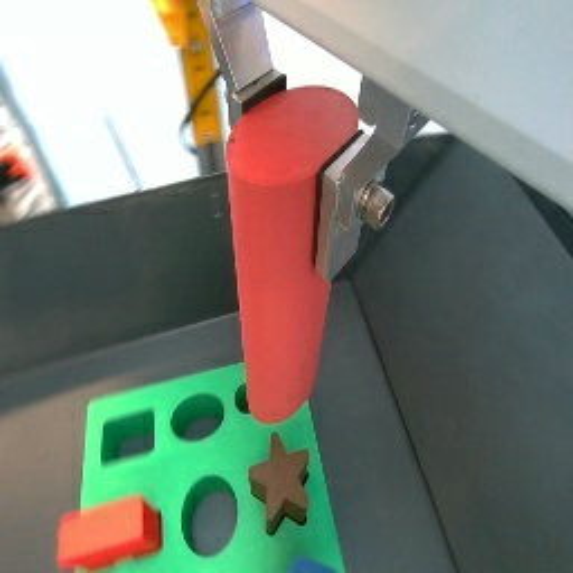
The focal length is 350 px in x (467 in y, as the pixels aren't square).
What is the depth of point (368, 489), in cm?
38.2
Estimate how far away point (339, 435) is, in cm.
40.8
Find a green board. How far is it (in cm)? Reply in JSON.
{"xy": [135, 439], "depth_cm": 39.7}
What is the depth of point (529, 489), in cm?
31.3
